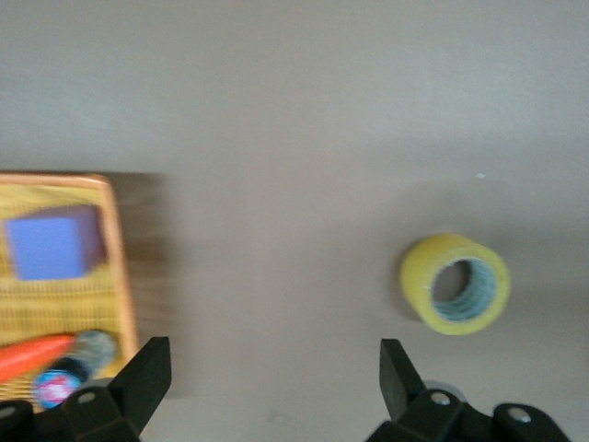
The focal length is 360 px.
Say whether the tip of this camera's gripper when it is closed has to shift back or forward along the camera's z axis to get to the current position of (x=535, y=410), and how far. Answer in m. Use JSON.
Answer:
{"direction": "back", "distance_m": 0.067}

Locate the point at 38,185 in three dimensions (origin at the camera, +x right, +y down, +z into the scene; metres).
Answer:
(-0.238, -0.036, 0.325)

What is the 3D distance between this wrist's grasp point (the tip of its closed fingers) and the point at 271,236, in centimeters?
25.5

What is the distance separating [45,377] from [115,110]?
10.67 inches

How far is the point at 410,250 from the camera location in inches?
16.93

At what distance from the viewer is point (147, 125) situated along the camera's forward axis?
14.72 inches

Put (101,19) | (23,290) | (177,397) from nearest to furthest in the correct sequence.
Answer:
1. (101,19)
2. (23,290)
3. (177,397)

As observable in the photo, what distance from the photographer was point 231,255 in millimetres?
415

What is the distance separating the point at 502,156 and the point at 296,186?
0.241m

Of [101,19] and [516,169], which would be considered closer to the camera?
[101,19]

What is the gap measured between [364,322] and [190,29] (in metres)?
0.385

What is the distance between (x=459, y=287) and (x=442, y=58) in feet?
0.888

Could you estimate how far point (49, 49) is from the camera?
351mm

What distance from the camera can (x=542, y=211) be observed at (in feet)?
1.415

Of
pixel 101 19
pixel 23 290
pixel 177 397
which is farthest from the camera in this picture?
pixel 177 397

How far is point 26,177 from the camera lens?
0.316 metres

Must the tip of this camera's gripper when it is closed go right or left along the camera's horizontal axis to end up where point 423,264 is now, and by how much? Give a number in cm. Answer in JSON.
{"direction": "right", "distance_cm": 15.1}

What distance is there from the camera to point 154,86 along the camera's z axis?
0.366 meters

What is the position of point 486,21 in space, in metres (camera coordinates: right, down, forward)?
(0.200, -0.215, 0.374)

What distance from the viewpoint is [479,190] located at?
419 millimetres

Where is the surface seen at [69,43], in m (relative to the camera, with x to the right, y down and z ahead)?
(-0.226, -0.180, 0.351)

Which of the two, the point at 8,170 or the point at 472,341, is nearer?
the point at 8,170

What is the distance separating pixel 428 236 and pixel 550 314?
21.1 cm

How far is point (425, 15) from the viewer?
0.368 metres

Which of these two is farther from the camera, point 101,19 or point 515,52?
point 515,52

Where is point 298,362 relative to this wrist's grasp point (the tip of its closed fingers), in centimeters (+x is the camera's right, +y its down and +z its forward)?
(1.2, 11.4, 29.3)

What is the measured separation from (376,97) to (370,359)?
0.324 metres
